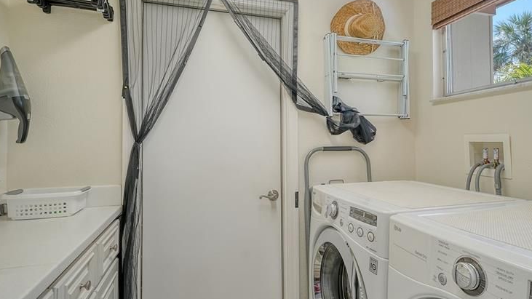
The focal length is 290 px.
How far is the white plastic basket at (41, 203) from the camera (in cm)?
124.1
